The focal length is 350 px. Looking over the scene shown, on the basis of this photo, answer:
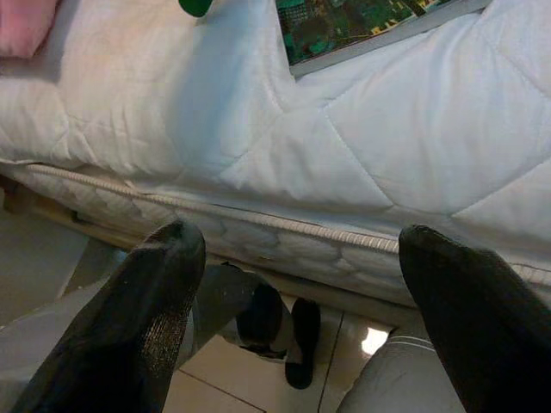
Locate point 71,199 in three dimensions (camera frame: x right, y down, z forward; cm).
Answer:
(-33.5, -0.6, 57.4)

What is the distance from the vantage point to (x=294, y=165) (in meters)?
0.270

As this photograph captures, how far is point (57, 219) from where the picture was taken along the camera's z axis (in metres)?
0.835

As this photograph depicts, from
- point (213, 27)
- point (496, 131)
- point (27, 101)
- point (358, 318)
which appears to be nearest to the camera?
point (496, 131)

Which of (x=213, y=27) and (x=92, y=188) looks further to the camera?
(x=92, y=188)

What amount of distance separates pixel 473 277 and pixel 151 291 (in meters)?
0.063

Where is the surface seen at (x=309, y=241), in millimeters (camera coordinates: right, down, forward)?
(34, 37, 339)

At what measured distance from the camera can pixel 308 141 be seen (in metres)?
0.263

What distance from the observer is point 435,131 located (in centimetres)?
22.1

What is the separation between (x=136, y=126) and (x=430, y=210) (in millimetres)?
281

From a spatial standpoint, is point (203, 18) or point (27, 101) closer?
point (203, 18)

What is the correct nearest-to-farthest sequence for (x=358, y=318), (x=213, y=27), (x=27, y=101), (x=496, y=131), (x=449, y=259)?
(x=449, y=259) → (x=496, y=131) → (x=213, y=27) → (x=27, y=101) → (x=358, y=318)

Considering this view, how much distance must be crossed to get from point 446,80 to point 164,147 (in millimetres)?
244

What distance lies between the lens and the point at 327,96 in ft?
0.845

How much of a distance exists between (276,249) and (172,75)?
0.692ft

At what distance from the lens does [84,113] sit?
0.393 meters

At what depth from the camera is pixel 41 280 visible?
0.909 metres

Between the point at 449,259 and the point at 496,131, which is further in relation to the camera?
the point at 496,131

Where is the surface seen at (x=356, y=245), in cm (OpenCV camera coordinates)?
(7.3, 3.8, 30.9)

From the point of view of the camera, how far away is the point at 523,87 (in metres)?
0.202

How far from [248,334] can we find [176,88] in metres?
0.306

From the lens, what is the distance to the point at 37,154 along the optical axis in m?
0.464

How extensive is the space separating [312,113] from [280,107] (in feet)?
0.097
